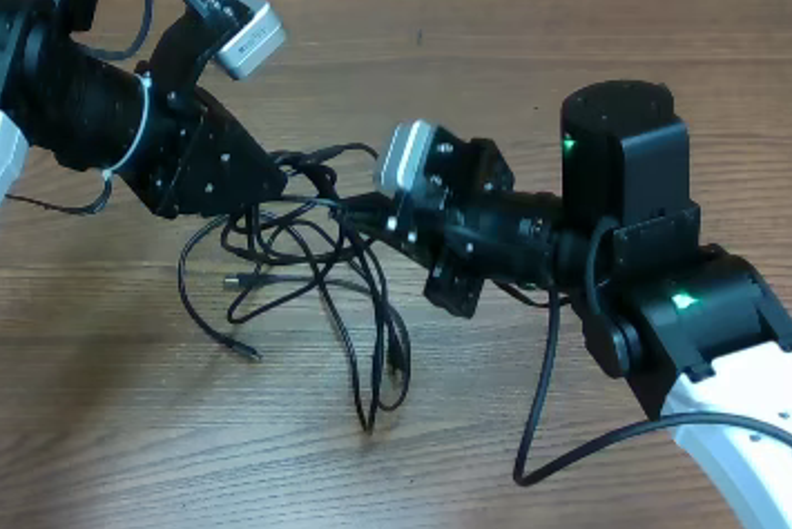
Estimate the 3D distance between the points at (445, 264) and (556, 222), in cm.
6.9
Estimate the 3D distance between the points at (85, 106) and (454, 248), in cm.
23.4
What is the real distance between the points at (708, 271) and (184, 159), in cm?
28.0
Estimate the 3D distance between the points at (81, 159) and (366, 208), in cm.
20.2
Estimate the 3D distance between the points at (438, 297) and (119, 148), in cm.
21.1
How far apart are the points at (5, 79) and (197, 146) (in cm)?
13.8
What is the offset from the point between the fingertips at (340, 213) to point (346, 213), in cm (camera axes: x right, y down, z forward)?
0.3, 0.1, -1.5
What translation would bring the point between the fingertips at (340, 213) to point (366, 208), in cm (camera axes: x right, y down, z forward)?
1.6, -0.1, -2.2
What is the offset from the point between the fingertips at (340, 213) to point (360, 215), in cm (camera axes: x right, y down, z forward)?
1.1, 0.3, -2.5
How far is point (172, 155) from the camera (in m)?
0.562
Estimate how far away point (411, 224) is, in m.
0.630
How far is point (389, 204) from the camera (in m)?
0.650
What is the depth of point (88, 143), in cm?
55.1
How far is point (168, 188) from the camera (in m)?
0.557
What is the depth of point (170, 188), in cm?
55.7
